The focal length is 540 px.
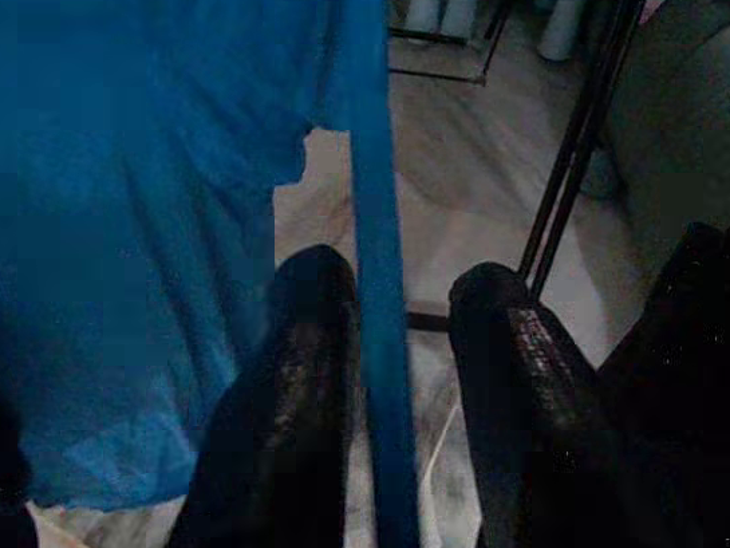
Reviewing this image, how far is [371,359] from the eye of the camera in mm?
69

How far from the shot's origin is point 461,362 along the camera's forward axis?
0.090 metres

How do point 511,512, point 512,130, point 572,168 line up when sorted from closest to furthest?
point 511,512, point 572,168, point 512,130

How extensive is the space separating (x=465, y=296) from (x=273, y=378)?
0.042 meters

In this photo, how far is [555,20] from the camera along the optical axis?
46.57 inches

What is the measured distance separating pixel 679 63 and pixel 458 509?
0.742 meters

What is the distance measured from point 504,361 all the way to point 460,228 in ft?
2.965

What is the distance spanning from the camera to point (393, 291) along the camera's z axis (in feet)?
0.234

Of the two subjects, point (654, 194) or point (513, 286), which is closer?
point (513, 286)

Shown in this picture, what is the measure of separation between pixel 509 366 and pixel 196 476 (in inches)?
1.63

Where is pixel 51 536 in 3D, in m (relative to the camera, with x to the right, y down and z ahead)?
(-0.401, 0.336, 0.683)

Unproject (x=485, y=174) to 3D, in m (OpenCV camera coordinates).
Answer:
(0.228, -0.187, 1.025)

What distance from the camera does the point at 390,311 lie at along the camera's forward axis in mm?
70

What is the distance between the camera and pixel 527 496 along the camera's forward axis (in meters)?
0.064

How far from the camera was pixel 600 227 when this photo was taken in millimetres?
993

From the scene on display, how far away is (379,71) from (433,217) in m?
0.901

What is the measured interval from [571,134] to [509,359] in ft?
2.277

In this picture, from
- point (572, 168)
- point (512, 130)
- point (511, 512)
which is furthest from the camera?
point (512, 130)

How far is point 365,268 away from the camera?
7.1 cm

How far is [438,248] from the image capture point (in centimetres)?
93.4

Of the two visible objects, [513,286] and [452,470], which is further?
[452,470]

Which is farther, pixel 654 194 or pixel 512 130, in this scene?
pixel 512 130

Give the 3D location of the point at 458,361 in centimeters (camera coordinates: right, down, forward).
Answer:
(1.6, 1.5, 9.4)
